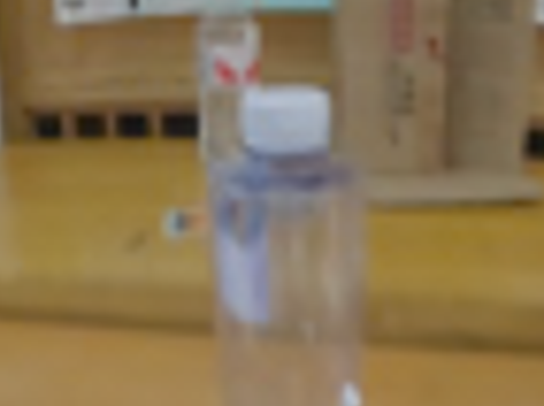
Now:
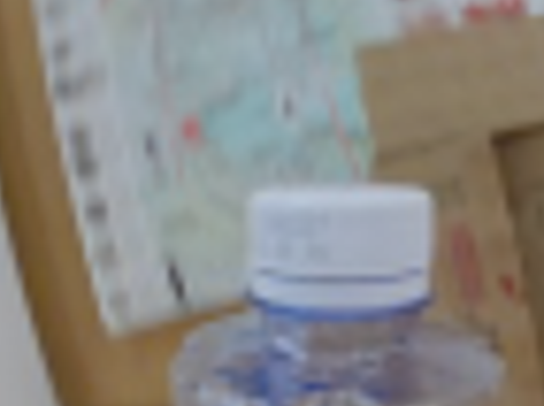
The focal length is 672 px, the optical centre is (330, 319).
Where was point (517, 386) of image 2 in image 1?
[419, 131]
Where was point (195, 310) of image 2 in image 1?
[142, 16]
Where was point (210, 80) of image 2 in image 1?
out of view
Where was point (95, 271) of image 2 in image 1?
out of view
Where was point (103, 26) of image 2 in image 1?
out of view
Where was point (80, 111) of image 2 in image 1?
out of view
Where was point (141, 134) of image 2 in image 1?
out of view
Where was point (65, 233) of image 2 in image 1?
out of view
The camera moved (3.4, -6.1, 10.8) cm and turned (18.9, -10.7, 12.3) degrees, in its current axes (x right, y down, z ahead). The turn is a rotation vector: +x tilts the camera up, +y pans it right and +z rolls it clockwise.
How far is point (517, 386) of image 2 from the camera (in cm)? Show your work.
Match in image 1: (419, 131)
Lens distortion: too large to triangulate
Depth: about 62.3 cm
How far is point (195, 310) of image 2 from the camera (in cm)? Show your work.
Match in image 1: (142, 16)
Lens distortion: too large to triangulate
Depth: about 90.1 cm
